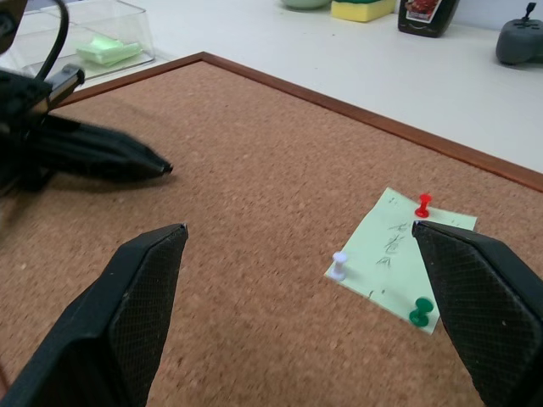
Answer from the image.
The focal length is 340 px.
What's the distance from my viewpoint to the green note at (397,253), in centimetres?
16.4 centimetres
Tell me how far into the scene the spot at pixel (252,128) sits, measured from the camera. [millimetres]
261 millimetres
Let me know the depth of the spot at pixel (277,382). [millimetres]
121 millimetres
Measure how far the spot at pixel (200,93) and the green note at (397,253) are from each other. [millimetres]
235 millimetres
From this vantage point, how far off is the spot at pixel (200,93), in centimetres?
31.2 centimetres
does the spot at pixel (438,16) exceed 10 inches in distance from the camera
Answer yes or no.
Yes
